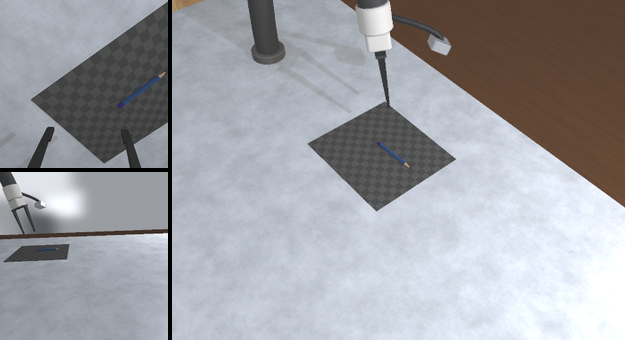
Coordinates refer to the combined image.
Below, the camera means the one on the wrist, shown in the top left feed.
The point at (57, 27) and the pen located at (140, 90): which is further from the camera?
Answer:
The pen located at (140, 90).
The point at (71, 11) and the point at (45, 106): which is further from the camera?
Answer:
The point at (45, 106).
The point at (137, 30) and the point at (6, 3): which is further from the camera?
Answer:
The point at (137, 30).
How far away from the viewer does the point at (84, 59) sit (centimetres)?
Answer:
19.7 centimetres.
Checking: how far is the point at (82, 49) from my camera right now (centimetres)?
Answer:
19.1 centimetres.
